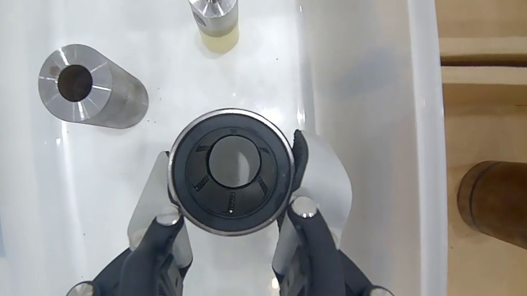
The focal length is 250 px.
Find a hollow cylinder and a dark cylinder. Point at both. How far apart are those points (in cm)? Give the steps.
Hollow cylinder: at (92, 94), depth ≈ 12.0 cm
Dark cylinder: at (515, 206), depth ≈ 12.9 cm
Difference across the image ≈ 23.3 cm
Depth difference = 12.9 - 12.0 = 0.9 cm
Total distance = √(difference across the image² + depth difference²) = √(23.3² + 0.9²) = 23.3 cm
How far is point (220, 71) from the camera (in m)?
0.169
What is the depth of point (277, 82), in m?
0.169
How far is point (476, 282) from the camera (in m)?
0.173
